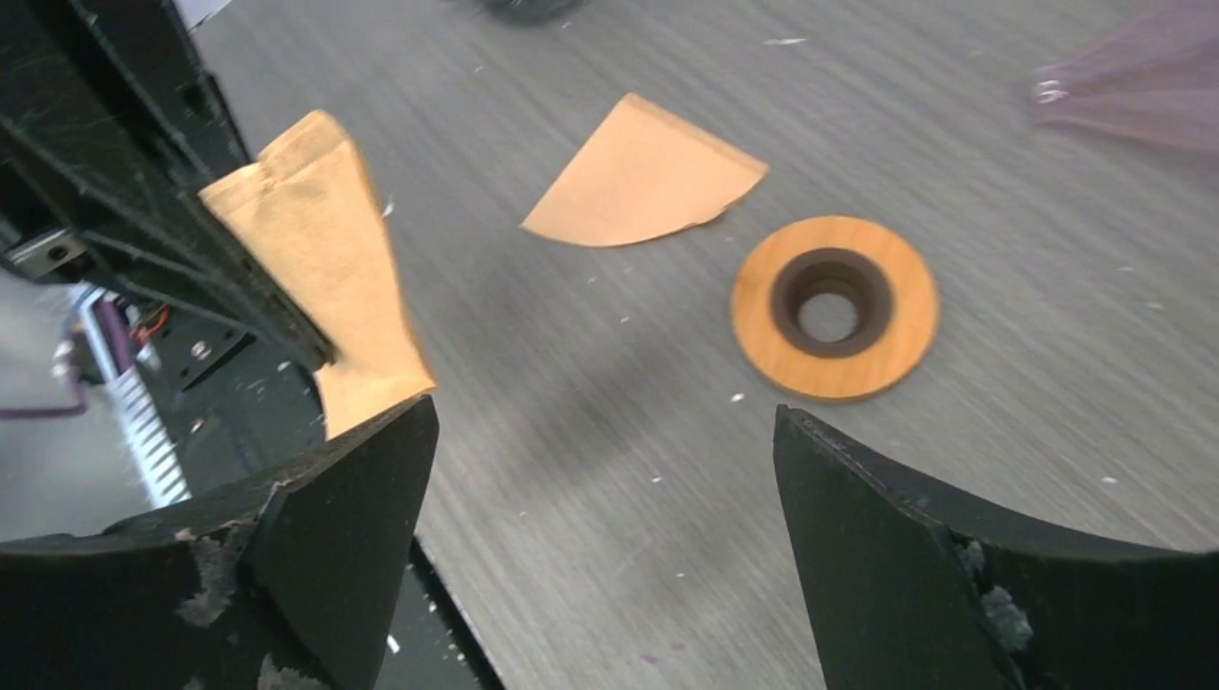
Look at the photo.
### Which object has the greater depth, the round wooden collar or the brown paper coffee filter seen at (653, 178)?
The brown paper coffee filter

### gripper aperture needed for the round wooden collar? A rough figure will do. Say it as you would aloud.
Ten centimetres

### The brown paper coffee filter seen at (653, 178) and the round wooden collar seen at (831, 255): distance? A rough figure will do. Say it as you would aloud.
Thirteen centimetres

